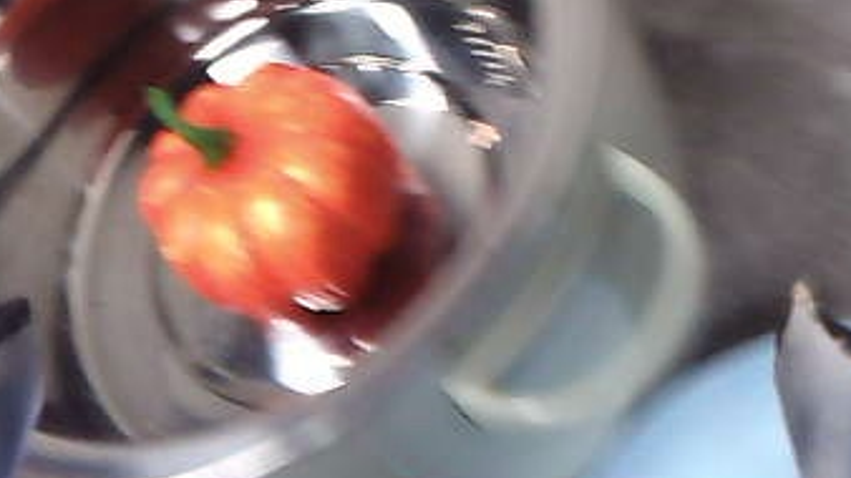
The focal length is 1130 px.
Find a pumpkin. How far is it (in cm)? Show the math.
Pixel: (270, 184)
Edges: (199, 292), (356, 99)
Size in pixels = √((356 − 199)² + (292 − 99)²) = 249 px
Real size ≈ 7.5 cm
Depth = focal length × real size / size in pixels = 1130 × 7.5 / 249 = 34.0 cm
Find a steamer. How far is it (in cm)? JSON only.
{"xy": [592, 343], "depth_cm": 28.2}
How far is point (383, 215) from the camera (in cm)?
34.3
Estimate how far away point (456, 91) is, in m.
0.423
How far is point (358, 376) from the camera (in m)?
0.258
